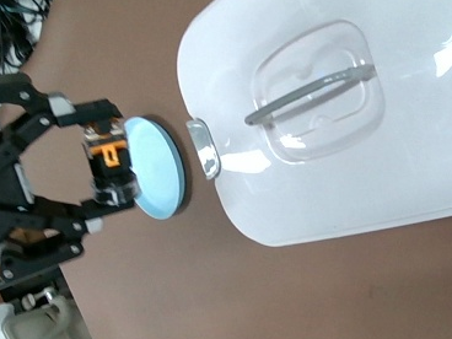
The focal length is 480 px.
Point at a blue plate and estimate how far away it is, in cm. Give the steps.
Location: (157, 166)
Edges: (150, 121), (164, 218)
Span in pixels = √((164 - 150)² + (218 - 121)²) = 98 px
Actual span ≈ 17.7 cm
Distance from the camera = focal length × actual span / span in pixels = 480 × 17.7 / 98 = 86.7 cm
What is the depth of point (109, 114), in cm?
36.4
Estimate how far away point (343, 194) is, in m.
0.405
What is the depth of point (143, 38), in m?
0.771
